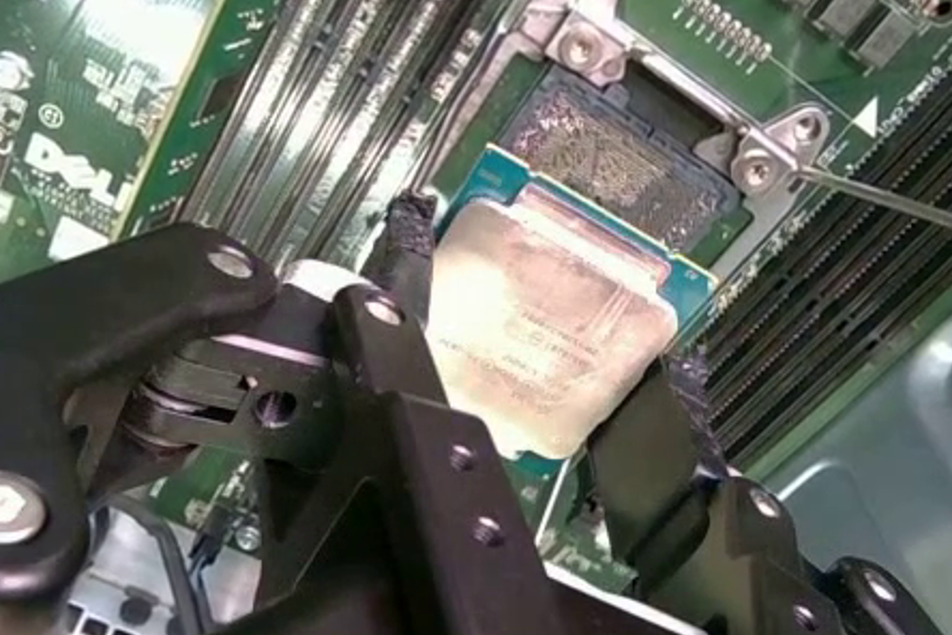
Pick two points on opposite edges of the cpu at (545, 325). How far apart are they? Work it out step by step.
True size ≈ 4.2 cm
Opposite edges: (434, 258), (636, 381)
Apparent size = √((636 − 434)² + (381 − 258)²) = 237 px
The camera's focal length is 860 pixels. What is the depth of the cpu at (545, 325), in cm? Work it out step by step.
Distance from the camera = focal length × true size / apparent size = 860 × 4.2 / 237 = 15.2 cm
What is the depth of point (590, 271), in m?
0.14
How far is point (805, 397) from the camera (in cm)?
21.8
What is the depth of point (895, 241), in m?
0.19
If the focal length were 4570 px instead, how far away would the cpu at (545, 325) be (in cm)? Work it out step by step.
Distance from the camera = focal length × true size / apparent size = 4570 × 4.2 / 237 = 81.0 cm
